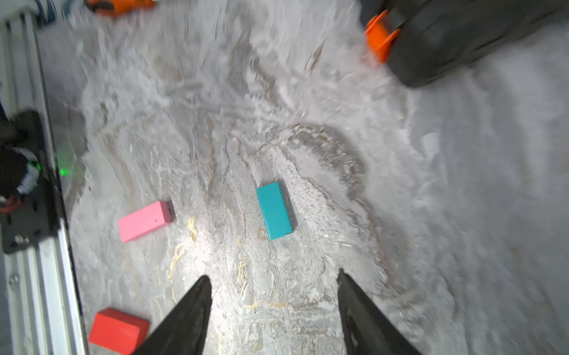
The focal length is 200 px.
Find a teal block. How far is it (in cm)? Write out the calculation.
Location: (274, 210)
Edge pixels: (262, 214), (286, 207)
Apparent size = sqrt((286 - 262)^2 + (214 - 207)^2) = 25 px
Actual size: about 3.0 cm
Distance from the camera = focal length * actual size / apparent size = 200 * 3.0 / 25 = 24.0 cm
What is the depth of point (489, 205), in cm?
23.2
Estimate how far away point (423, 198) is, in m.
0.239
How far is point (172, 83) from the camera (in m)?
0.297
